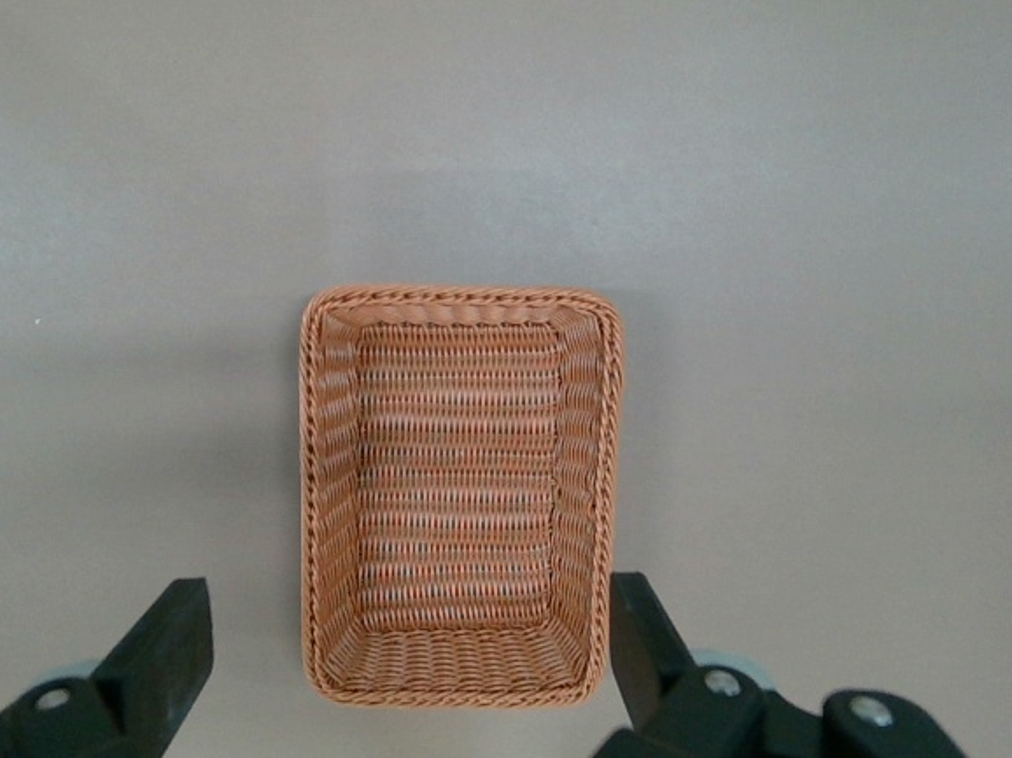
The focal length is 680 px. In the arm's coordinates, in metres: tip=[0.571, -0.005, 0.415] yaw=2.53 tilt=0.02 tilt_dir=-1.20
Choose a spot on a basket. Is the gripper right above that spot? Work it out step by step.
Basket: at (461, 407)
Going straight down, the gripper lands at: (447, 360)
Gap right in the image ≈ 0.011 m
Gap up in the image ≈ -0.040 m
Image right, in the arm's axes = (cos(yaw), sin(yaw)) = (cos(2.53), sin(2.53)) = (-0.819, 0.574)
Image up, in the arm's axes = (-sin(yaw), cos(yaw)) = (-0.574, -0.819)
Move = gap right × image right + gap up × image up = 0.011 × (-0.819, 0.574) + (-0.040) × (-0.574, -0.819) = (0.014, 0.039) m
New position = tip + move = (0.571, -0.005) + (0.014, 0.039) = (0.585, 0.034) m
Distance to move = √(0.014² + 0.039²) = 0.041 m
Lined up (within 0.02 m)? 0.041 ≥ 0.02, so no
